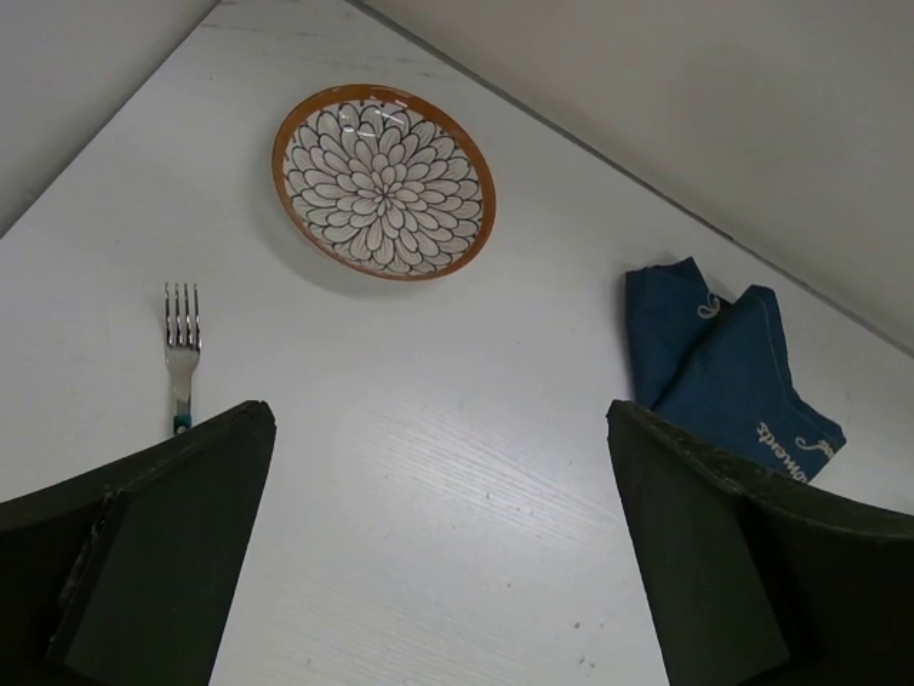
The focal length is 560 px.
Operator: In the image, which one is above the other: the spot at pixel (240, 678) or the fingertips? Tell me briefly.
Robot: The fingertips appear above the spot at pixel (240, 678) in the image.
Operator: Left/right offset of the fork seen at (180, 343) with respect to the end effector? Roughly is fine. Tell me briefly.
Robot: About 8 inches left, I think.
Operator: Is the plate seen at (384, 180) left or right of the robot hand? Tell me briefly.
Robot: That's left.
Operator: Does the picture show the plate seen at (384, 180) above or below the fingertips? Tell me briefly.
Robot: The plate seen at (384, 180) appears above the fingertips in the picture.
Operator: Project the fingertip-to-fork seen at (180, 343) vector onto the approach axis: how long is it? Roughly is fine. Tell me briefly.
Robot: About 7 inches.
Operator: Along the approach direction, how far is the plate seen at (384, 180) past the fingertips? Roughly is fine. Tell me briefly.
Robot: 15 inches in the pointing direction.
